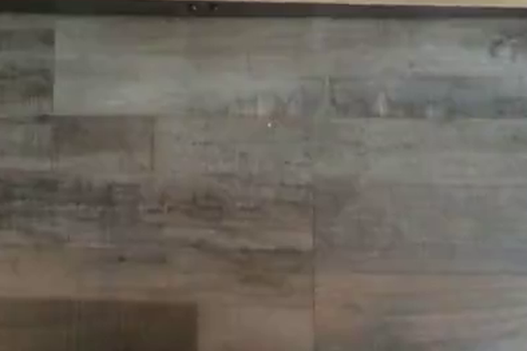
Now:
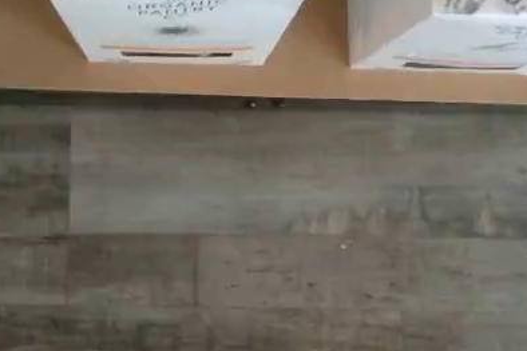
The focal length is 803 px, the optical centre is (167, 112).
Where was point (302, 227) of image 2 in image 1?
[237, 110]
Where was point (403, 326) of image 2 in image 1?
[314, 185]
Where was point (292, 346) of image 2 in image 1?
[227, 200]
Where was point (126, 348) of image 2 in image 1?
[97, 203]
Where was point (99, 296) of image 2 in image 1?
[77, 163]
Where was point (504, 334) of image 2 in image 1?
[394, 191]
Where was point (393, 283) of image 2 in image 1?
[308, 152]
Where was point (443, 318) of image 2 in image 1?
[346, 179]
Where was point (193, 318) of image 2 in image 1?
[150, 179]
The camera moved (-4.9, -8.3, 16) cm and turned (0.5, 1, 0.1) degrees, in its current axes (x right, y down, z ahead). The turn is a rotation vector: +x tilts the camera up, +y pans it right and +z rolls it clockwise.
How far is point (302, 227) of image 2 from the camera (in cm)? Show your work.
Match in image 1: (237, 110)
Lens distortion: small
Corrected for the turn = (237, 110) rotated by (-0.5, -1, -0.1) degrees = (223, 117)
Parallax in y = 117 - 227 = -110 px
Pixels from centre = 117 - 112 = 5 px
Depth = (focal length * move down - pixels from centre * move ahead) / parallax = (803 * (-8.3) - 5 * 16) / (-110) = (-6664.9 - 80) / (-110) = -6744.9 / (-110) = 61.3 cm
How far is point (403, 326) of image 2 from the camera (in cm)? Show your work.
Match in image 1: (314, 185)
Lens distortion: small
Corrected for the turn = (314, 185) rotated by (-0.5, -1, -0.1) degrees = (300, 192)
Parallax in y = 192 - 326 = -134 px
Pixels from centre = 192 - 112 = 80 px
Depth = (focal length * move down - pixels from centre * move ahead) / parallax = (803 * (-8.3) - 80 * 16) / (-134) = (-6664.9 - 1280) / (-134) = -7944.9 / (-134) = 59.3 cm
